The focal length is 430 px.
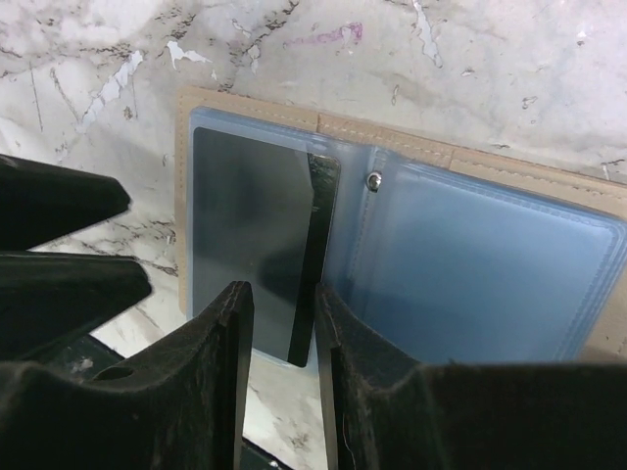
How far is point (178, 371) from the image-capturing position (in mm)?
70

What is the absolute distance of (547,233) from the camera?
10.8 cm

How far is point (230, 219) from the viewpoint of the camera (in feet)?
0.513

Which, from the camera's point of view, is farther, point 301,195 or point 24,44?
point 24,44

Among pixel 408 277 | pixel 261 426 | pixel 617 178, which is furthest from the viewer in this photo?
pixel 261 426

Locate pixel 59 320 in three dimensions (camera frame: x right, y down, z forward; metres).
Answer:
(-0.068, 0.023, 0.110)

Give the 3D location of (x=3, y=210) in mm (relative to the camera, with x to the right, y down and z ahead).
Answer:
(-94, -8, 123)

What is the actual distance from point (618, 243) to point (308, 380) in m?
0.123

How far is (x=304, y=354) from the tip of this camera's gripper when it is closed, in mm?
33

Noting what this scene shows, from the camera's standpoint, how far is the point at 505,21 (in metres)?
0.106

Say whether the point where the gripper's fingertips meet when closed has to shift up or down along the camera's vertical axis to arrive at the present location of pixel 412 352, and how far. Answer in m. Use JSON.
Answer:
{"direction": "down", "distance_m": 0.018}

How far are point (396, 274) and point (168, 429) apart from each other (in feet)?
0.297

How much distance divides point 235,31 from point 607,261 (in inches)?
5.00

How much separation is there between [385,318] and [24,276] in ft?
0.335

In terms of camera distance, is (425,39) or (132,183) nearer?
(425,39)

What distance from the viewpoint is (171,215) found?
185 mm

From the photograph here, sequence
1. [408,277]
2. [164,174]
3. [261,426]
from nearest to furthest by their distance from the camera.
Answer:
[408,277] → [164,174] → [261,426]

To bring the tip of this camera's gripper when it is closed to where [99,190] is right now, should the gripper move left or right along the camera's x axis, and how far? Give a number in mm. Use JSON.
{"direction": "left", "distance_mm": 58}

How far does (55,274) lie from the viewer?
0.101 m

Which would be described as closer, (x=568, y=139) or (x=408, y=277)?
(x=568, y=139)

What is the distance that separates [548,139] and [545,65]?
0.059ft

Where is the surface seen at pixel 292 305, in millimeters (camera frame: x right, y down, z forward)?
(-8, 26, 158)

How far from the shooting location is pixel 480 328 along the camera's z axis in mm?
124

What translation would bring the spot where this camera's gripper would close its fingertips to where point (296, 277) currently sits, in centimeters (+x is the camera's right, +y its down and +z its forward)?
(0.5, -0.5, 0.3)

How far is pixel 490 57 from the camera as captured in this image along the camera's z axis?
4.32 inches

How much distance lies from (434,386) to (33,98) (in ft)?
0.779

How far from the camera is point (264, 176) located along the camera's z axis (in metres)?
0.143
